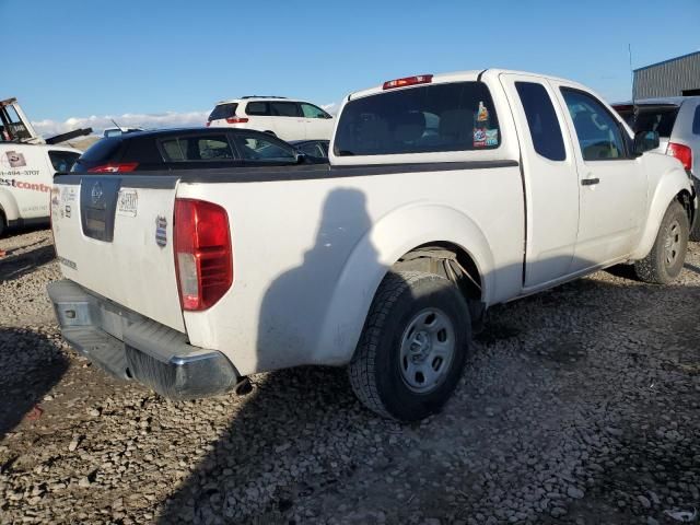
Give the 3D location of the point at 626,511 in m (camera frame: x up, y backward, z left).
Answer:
(-1.04, -2.19, -1.16)

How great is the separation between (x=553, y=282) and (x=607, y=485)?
1698 mm

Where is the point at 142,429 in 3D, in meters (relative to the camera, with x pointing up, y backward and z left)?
(-0.96, -3.02, 1.19)

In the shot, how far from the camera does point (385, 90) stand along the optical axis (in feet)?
13.6

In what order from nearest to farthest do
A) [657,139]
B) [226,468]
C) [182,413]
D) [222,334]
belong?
[222,334], [226,468], [182,413], [657,139]

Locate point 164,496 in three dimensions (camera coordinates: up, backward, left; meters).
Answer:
(-1.08, -2.42, 0.86)

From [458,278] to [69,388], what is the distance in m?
2.71

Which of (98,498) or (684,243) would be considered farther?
(684,243)

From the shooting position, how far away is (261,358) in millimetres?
2326

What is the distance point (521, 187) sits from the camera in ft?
10.9

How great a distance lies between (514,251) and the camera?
3.32 m

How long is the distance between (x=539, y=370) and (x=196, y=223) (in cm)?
252

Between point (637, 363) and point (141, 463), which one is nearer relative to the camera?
point (141, 463)

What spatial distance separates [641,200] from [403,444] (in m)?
3.10

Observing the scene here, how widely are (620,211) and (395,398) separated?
264cm

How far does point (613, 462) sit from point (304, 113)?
15489 mm

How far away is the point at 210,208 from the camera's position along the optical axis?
206cm

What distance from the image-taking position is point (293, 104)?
16375 mm

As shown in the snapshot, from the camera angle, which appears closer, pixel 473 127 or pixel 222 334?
pixel 222 334

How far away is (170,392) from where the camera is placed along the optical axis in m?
2.23

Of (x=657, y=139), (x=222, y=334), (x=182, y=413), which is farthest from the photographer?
(x=657, y=139)

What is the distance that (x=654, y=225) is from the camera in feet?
15.2

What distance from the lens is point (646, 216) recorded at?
4531 millimetres
